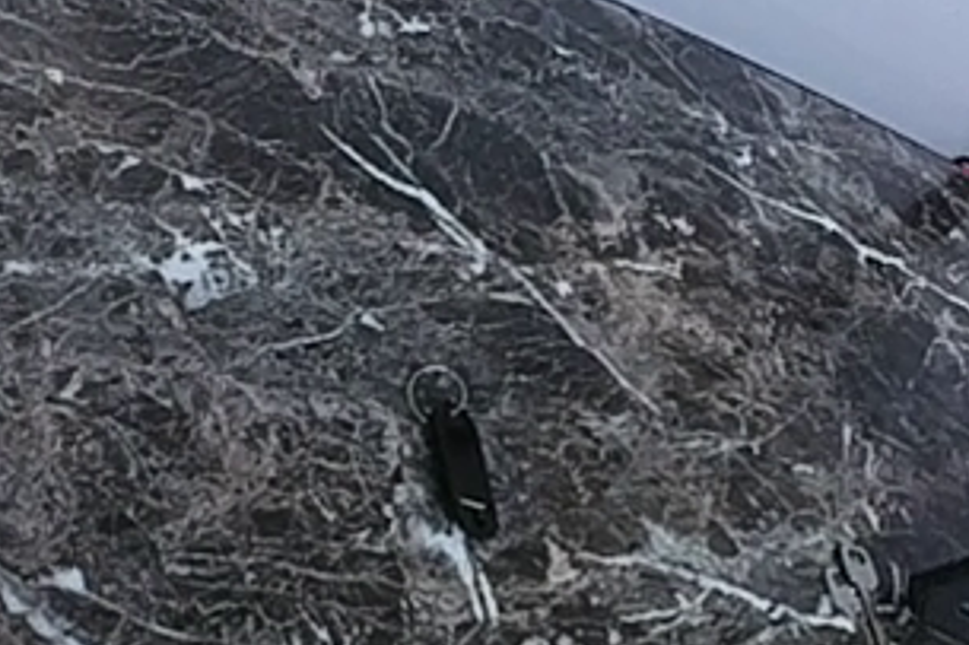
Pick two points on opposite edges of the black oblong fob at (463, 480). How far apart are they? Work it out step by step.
True size ≈ 4.6 cm
Endpoints: (444, 403), (478, 539)
Size in the image = √((478 − 444)² + (539 − 403)²) = 140 px
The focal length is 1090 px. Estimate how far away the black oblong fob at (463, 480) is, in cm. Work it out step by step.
Depth = focal length × true size / size in the image = 1090 × 4.6 / 140 = 35.8 cm
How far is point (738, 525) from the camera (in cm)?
42.9
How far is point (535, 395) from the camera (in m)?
0.388
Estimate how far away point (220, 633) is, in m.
0.264
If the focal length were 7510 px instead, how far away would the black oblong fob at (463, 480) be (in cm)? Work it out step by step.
Depth = focal length × true size / size in the image = 7510 × 4.6 / 140 = 246.8 cm
